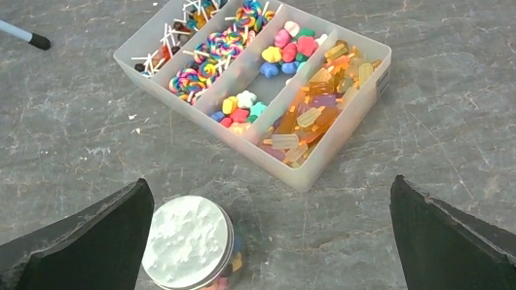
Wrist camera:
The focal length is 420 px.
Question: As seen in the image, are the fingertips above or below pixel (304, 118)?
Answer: Below.

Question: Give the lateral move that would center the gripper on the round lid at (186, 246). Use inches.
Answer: Left: 2.9in.

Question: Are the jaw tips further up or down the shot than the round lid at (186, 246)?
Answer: Up.

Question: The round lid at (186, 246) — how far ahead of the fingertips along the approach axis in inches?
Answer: 3.0in.

